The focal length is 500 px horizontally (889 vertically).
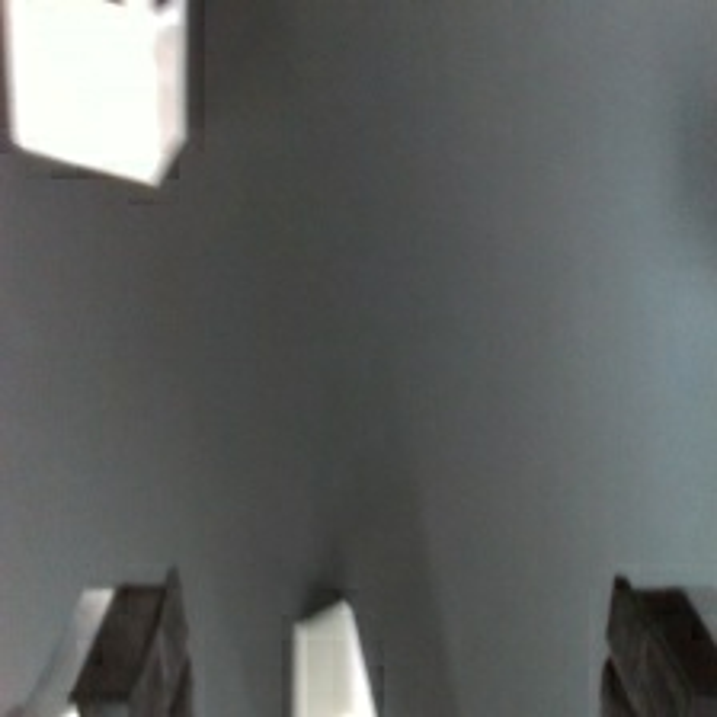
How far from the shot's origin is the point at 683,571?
7.71 inches

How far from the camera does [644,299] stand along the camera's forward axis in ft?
0.56

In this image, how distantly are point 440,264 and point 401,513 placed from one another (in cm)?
5.3

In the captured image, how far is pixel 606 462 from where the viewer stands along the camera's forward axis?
18.2 cm

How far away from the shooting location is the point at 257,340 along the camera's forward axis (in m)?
0.16

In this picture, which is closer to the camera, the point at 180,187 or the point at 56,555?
the point at 180,187

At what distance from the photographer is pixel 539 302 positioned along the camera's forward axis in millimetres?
167

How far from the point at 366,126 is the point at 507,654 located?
0.13 metres

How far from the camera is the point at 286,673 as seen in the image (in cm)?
19.3

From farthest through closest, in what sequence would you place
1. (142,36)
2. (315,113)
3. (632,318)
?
(632,318) → (315,113) → (142,36)

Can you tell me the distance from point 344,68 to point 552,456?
0.343 feet

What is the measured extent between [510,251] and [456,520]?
0.191ft

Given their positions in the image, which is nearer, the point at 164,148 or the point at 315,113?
the point at 164,148

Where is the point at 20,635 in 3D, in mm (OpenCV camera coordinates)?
(-123, 57, 181)

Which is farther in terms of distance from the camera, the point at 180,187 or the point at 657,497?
the point at 657,497

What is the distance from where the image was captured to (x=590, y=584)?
0.19 meters

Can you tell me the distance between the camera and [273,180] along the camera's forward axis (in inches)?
5.94

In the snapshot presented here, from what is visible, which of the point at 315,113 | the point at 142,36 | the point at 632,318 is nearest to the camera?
the point at 142,36

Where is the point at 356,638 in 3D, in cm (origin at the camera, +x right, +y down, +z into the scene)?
(-0.3, 6.1, 19.2)

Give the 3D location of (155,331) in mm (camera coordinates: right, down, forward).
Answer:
(-65, -4, 159)

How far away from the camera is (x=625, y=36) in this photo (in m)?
0.15

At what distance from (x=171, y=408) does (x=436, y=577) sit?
100 mm

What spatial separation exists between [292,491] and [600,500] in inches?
4.40
